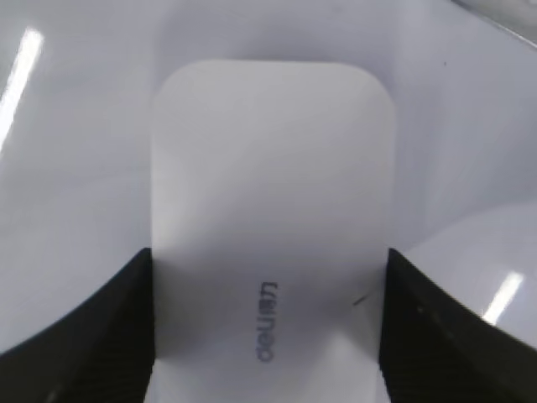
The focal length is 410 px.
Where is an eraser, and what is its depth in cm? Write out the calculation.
Location: (273, 210)
Edge pixels: (152, 231), (389, 231)
Span in pixels = 389 - 152 = 237 px
True span ~ 6.1 cm
Depth = focal length * true span / span in pixels = 410 * 6.1 / 237 = 10.6 cm
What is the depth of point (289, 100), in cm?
10.3
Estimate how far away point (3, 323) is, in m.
0.14
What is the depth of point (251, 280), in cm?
10.8
